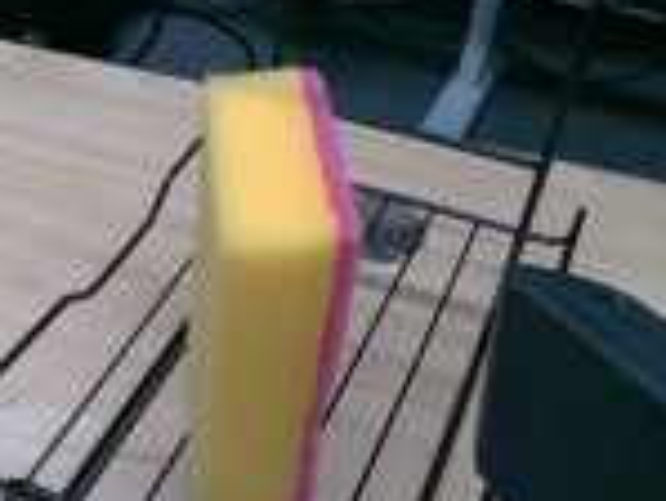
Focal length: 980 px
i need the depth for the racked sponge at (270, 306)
21.2 cm
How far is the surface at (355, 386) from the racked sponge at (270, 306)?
16.3 cm
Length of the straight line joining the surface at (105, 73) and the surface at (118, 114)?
4.3 cm
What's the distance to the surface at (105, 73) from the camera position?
52.5 cm
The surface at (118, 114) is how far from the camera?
49.4 cm
